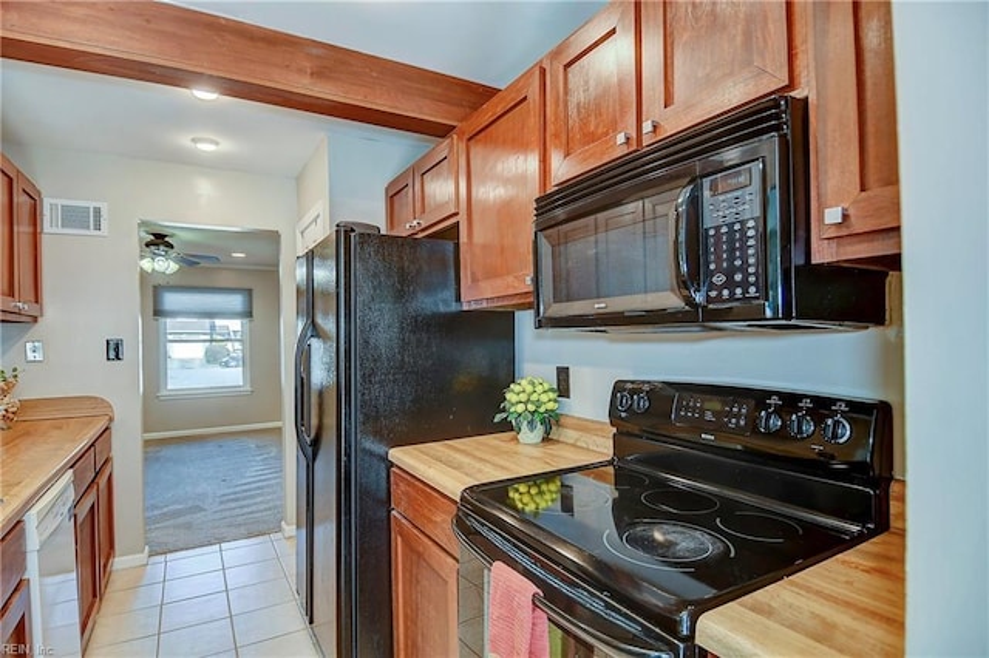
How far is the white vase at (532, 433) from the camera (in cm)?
189.1
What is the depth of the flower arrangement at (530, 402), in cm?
188.6
